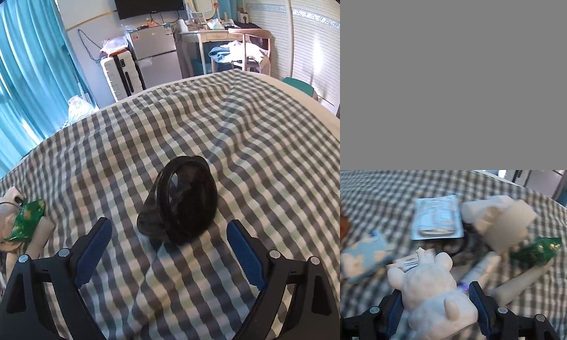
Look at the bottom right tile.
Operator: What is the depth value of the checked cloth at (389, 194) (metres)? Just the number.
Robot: 0.239
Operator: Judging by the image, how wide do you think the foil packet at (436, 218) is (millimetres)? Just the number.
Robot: 73
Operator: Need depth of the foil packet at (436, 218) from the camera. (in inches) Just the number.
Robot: 7.9
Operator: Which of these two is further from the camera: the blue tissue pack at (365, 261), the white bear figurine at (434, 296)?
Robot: blue tissue pack
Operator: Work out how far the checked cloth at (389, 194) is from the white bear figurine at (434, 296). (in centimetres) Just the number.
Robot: 22.6
